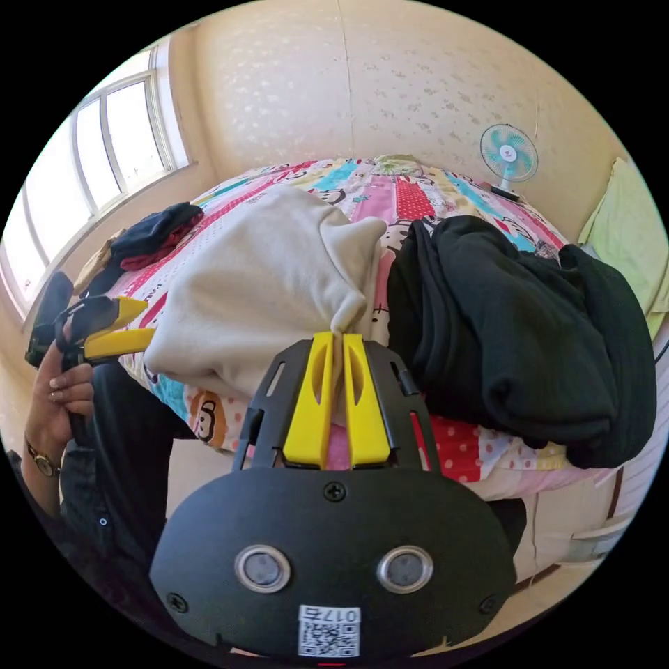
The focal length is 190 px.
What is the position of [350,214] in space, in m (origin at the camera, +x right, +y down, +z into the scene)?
(0.036, -0.313, 0.417)

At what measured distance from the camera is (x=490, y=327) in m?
0.095

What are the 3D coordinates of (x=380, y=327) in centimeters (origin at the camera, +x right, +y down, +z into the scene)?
(4.8, -1.7, 20.4)

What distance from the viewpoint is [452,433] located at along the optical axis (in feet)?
0.467

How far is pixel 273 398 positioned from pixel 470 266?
0.548 feet

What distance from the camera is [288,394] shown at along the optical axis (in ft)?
0.261

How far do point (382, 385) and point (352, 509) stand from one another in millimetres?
53

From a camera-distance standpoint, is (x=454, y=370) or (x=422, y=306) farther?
(x=422, y=306)

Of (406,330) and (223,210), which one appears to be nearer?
(406,330)

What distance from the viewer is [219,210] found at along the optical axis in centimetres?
56.2

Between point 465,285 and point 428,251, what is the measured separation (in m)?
0.105

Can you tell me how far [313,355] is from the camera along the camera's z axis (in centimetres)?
10.0

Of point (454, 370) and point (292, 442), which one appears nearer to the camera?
point (292, 442)

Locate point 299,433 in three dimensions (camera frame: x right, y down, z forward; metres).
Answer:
(-0.013, 0.033, 0.066)

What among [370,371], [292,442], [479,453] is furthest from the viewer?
[479,453]

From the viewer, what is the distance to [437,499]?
1.58 inches

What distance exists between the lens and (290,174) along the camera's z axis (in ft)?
2.584

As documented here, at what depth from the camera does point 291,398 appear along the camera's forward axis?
7.8cm

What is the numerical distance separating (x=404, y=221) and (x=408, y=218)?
2.7cm

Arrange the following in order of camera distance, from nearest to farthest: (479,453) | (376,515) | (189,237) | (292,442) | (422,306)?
(376,515) < (292,442) < (479,453) < (422,306) < (189,237)

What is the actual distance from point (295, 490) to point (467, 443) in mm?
163

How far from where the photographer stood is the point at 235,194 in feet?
2.262

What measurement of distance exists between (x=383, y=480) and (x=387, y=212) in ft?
1.725
